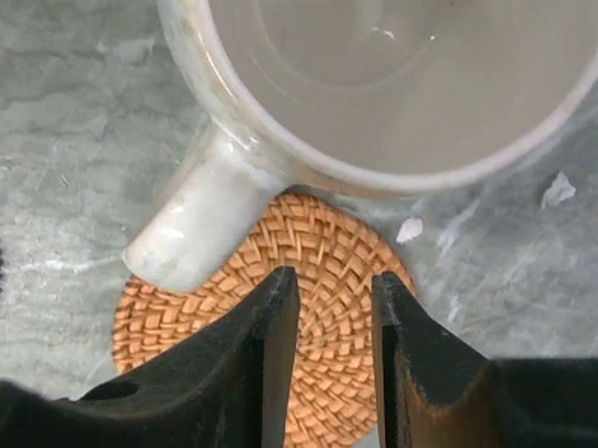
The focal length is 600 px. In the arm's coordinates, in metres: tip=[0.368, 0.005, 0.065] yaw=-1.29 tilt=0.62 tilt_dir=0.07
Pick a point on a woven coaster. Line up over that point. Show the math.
Woven coaster: pixel (334, 251)
Where the gripper would land: (324, 216)
Offset right in the picture ≈ 0.003 m
Offset up in the picture ≈ -0.012 m
Picture right, in the arm's axes = (cos(yaw), sin(yaw)) = (cos(-1.29), sin(-1.29)) = (0.277, -0.961)
Picture up, in the arm's axes = (-sin(yaw), cos(yaw)) = (0.961, 0.277)
Move = offset right × picture right + offset up × picture up = 0.003 × (0.277, -0.961) + (-0.012) × (0.961, 0.277) = (-0.011, -0.006) m
New position = tip + move = (0.368, 0.005) + (-0.011, -0.006) = (0.357, -0.001) m
Length of the move = √((-0.011)² + (-0.006)²) = 0.013 m
Already lined up (within 0.02 m)? 0.013 < 0.02, so yes
